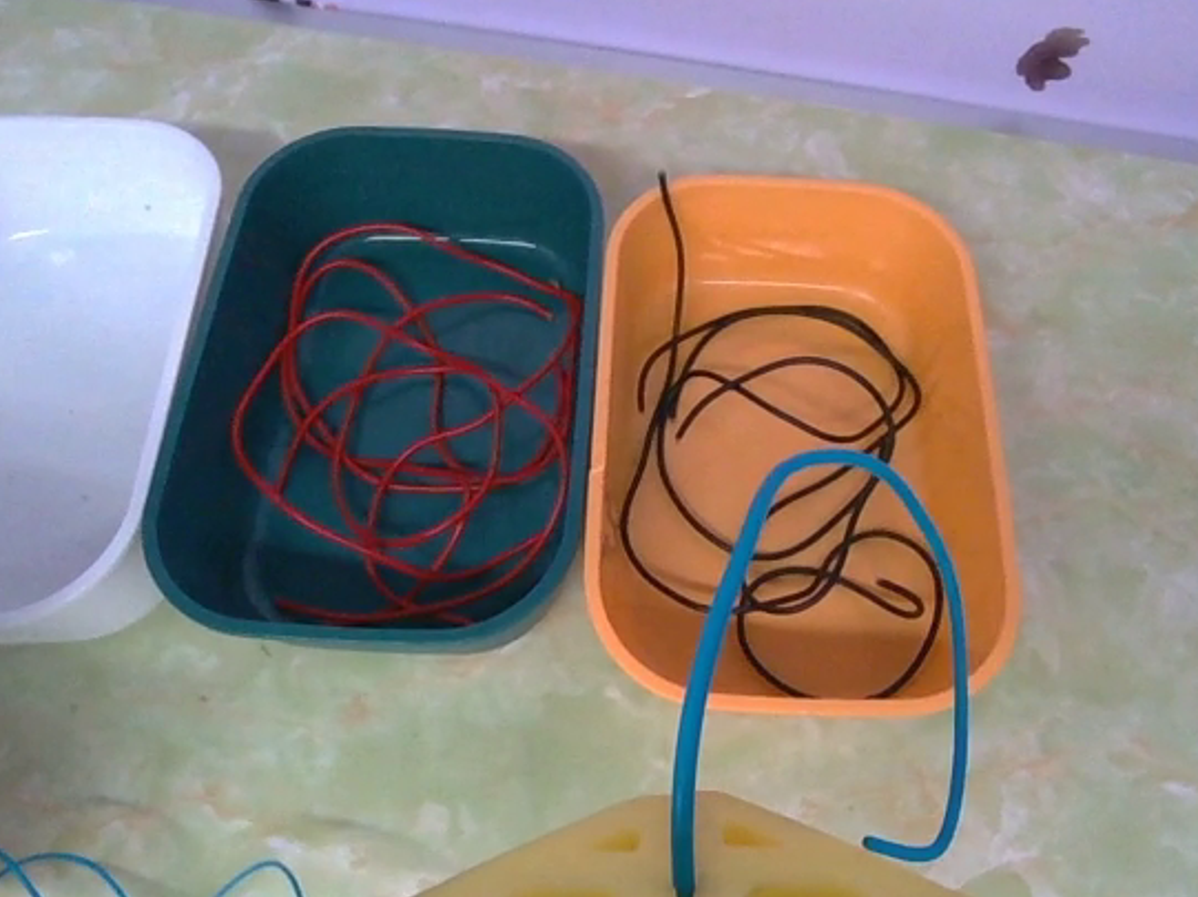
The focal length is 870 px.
What's the distance from my viewpoint to the orange bin @ (869, 253)? Round it. Answer: 42 cm.
How wide must the gripper open to fit around the dark teal plastic bin @ (510, 198)? Round it. Answer: 17 cm.
What's the camera depth reading for the dark teal plastic bin @ (510, 198)? Round it. Answer: 43 cm.
